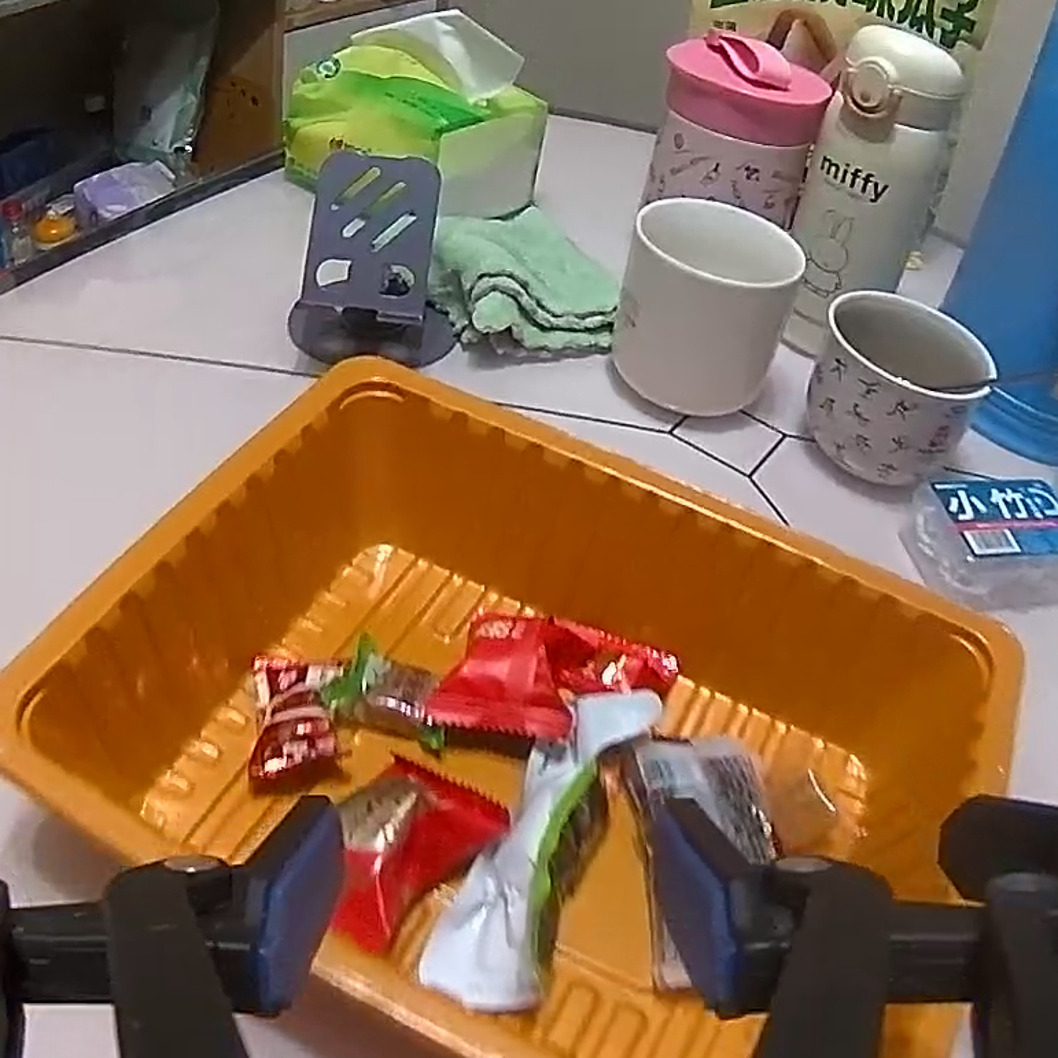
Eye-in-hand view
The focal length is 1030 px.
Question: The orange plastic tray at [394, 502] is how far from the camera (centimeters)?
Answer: About 40.1cm from the camera.

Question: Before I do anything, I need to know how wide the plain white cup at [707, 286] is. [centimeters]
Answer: It measures about 7.7cm.

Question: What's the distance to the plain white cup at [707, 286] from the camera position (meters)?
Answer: I'd estimate 0.437m.

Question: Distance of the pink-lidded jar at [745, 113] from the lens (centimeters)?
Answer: It's about 48.7cm away.

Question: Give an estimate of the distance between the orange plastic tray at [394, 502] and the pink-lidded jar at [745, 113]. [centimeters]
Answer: I get 28.4cm.

